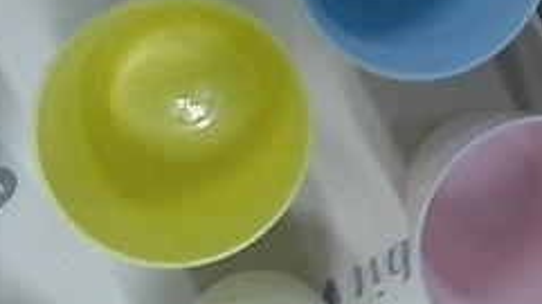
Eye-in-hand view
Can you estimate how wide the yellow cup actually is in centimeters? 7.7 cm
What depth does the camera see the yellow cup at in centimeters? 35.4 cm
